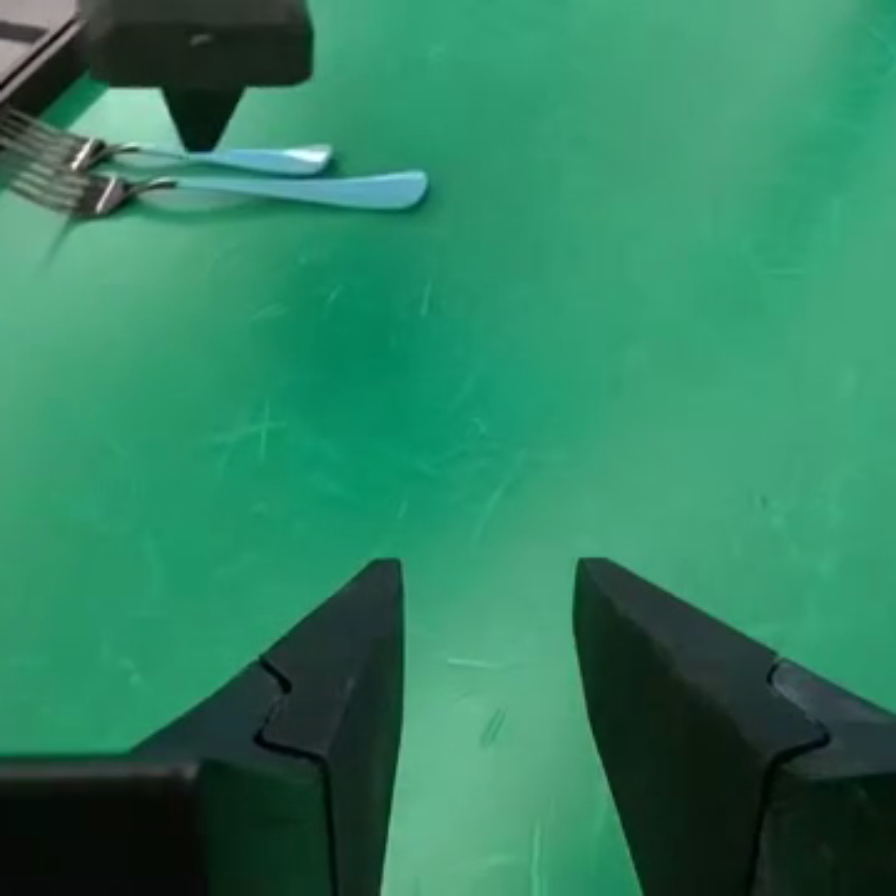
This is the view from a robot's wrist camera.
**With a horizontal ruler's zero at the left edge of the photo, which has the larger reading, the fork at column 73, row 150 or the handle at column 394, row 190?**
The handle

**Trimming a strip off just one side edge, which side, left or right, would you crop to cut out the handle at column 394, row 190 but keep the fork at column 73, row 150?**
Right

